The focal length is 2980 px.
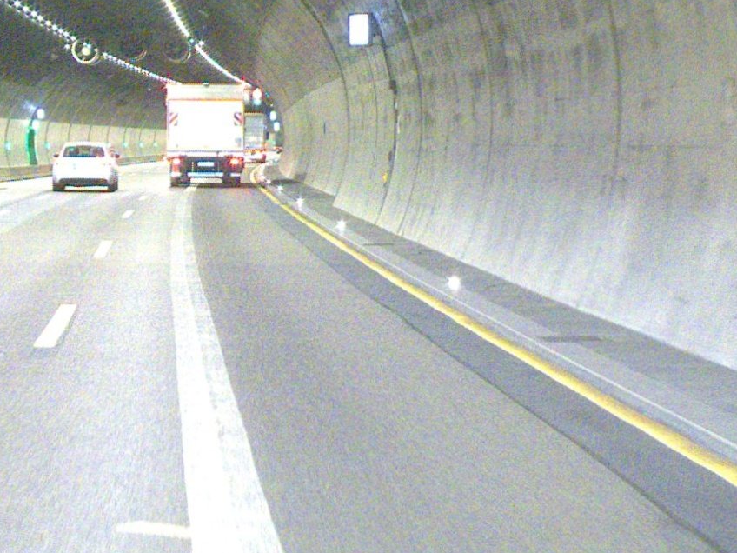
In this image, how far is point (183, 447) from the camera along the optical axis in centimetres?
1517

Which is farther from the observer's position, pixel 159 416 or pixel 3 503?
pixel 159 416

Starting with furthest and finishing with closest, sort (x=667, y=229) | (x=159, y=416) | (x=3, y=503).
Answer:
(x=667, y=229) > (x=159, y=416) > (x=3, y=503)

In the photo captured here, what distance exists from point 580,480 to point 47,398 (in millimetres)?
4977

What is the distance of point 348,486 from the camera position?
1369 centimetres

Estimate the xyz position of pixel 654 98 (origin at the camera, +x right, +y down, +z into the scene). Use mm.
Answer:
(2367, -1461, 24767)

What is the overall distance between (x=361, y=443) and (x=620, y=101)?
38.4 ft

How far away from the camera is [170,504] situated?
41.5ft

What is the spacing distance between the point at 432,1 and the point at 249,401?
25.4m

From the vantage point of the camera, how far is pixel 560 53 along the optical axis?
30.6 m

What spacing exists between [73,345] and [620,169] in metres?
6.18

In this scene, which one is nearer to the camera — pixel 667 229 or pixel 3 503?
pixel 3 503

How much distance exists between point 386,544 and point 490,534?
1.59 ft

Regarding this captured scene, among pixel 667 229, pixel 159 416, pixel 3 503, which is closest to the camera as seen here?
pixel 3 503

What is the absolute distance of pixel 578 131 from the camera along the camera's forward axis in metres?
29.8

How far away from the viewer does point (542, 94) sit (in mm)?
32777

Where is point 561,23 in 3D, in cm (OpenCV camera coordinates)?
(194, -253, 3006)

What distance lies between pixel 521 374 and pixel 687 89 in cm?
391

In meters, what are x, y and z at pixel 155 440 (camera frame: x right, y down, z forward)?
(-1.11, 0.85, 15.52)

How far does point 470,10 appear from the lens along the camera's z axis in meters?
38.5

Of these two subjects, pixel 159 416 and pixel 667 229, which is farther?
pixel 667 229

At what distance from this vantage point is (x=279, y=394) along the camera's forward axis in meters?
18.3

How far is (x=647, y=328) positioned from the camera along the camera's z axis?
2291cm
